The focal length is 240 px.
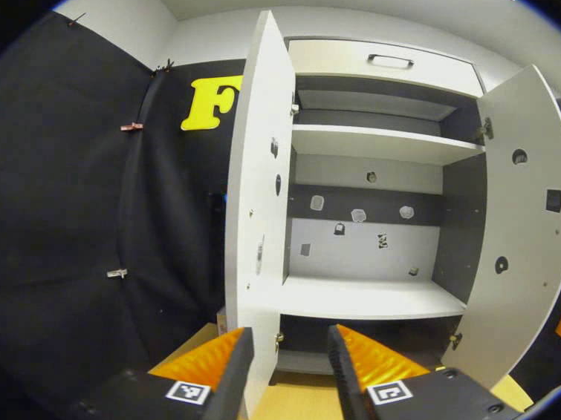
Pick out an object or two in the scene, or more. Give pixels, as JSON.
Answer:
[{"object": "shoe cabinet", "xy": [370, 170]}]

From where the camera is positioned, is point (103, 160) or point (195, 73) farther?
point (195, 73)

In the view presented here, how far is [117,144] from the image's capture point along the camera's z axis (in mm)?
722

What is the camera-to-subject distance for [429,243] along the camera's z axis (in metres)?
0.500

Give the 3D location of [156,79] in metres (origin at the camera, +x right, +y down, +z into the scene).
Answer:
(-0.556, -0.659, 0.800)

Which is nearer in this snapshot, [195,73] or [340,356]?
[340,356]

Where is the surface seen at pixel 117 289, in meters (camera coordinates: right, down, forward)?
(-0.648, 0.348, 0.729)

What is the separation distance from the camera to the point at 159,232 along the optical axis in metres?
0.754

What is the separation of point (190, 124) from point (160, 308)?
2.505 feet

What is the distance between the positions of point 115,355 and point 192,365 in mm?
1001

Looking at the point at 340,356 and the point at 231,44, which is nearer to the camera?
the point at 340,356

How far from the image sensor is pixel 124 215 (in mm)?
751

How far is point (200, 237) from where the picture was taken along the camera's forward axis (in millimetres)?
735

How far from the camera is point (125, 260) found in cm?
75.1

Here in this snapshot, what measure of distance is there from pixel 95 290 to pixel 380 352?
939 mm

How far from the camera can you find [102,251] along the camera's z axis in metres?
0.683

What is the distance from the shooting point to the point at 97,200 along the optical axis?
66.3 cm

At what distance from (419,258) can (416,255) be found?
0.012 m
